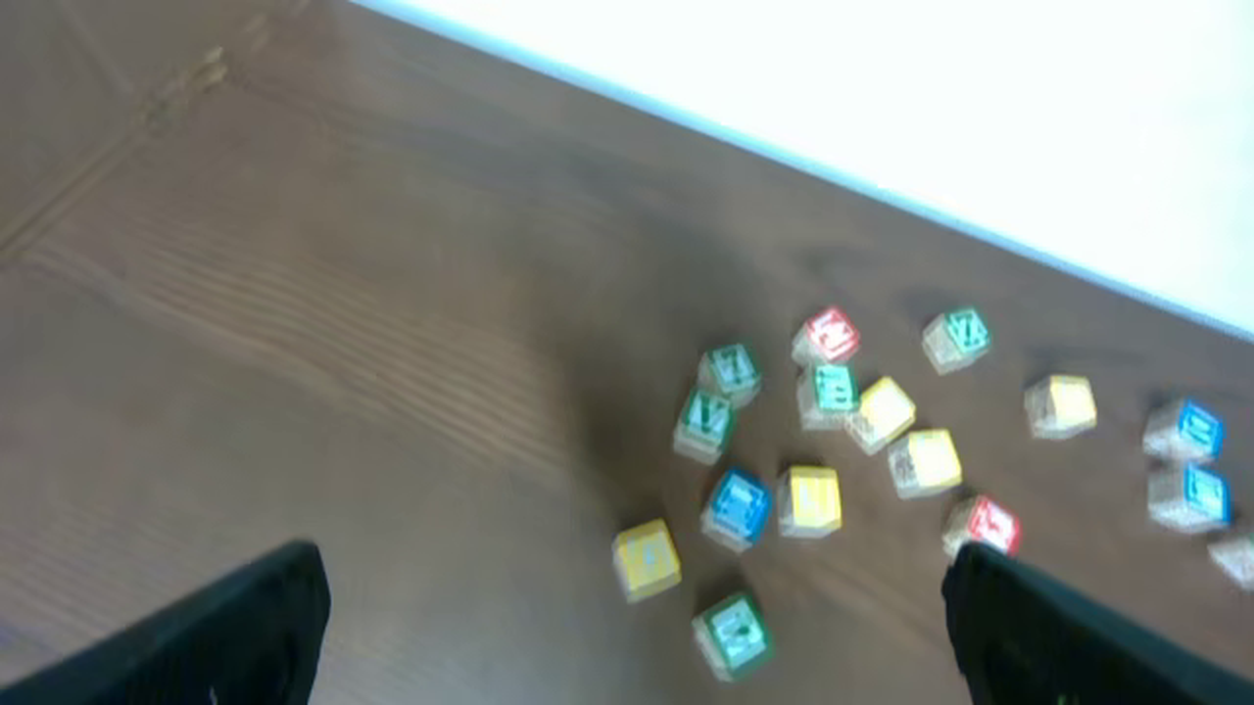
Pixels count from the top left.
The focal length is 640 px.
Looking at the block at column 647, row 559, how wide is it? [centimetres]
About 3.5 centimetres.

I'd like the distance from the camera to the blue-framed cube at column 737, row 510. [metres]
It's 0.379 metres away.

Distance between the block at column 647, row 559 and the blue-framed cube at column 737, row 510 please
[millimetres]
roughly 62 millimetres

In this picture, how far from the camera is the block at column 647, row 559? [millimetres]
Roughly 362 millimetres.

